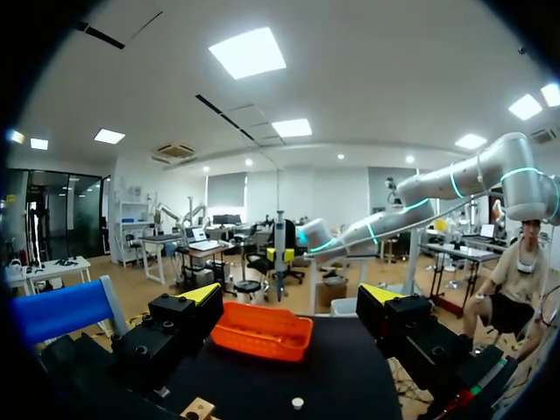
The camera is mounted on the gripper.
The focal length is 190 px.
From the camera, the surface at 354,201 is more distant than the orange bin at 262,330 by 14.6 feet.
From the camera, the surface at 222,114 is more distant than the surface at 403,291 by 2.1 feet.
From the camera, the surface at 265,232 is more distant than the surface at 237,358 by 12.0 feet.
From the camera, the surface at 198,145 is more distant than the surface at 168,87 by 6.8 feet.
